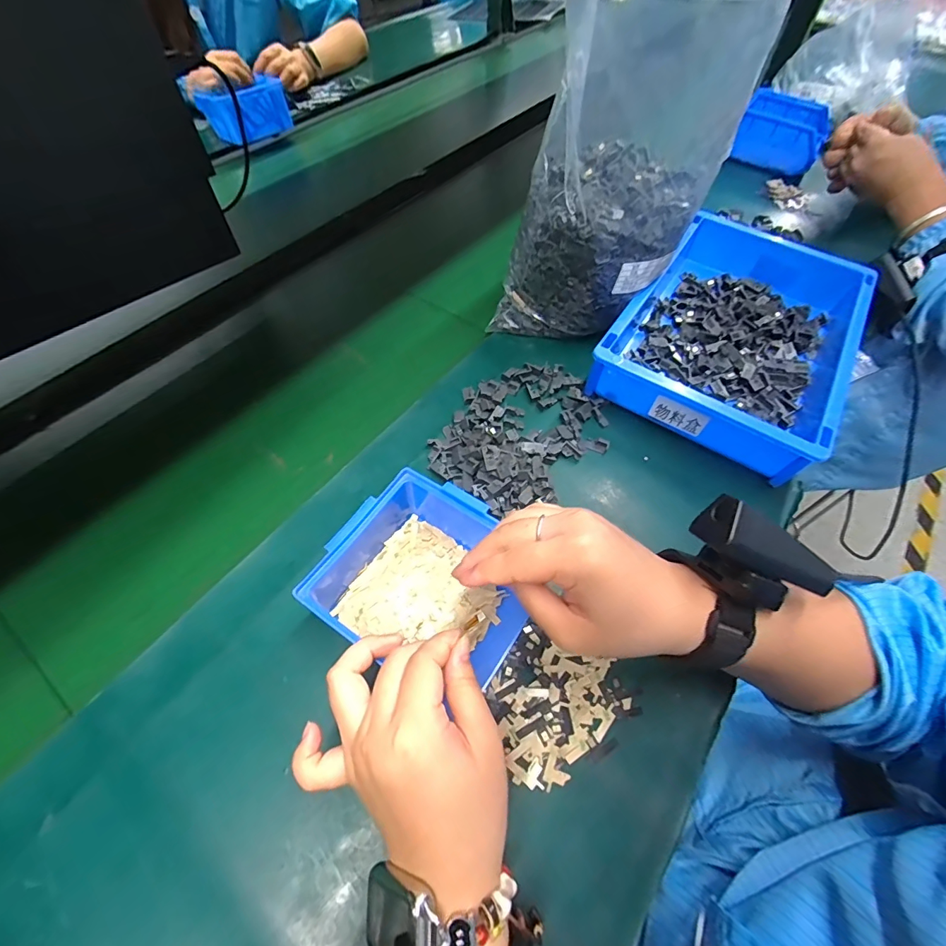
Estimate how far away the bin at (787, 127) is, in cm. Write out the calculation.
Endpoints: (741, 120), (823, 145)
Physical size ≈ 14.4 cm
Size in pixels = √((823 − 741)² + (145 − 120)²) = 86 px
Focal length ≈ 440 px
Distance = focal length × physical size ÷ size in pixels = 440 × 14.4 ÷ 86 = 73.7 cm
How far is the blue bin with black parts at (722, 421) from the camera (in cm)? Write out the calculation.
Endpoints: (605, 333), (833, 449)
Physical size ≈ 27.6 cm
Size in pixels = √((833 − 605)² + (449 − 333)²) = 256 px
Distance = focal length × physical size ÷ size in pixels = 440 × 27.6 ÷ 256 = 47.4 cm
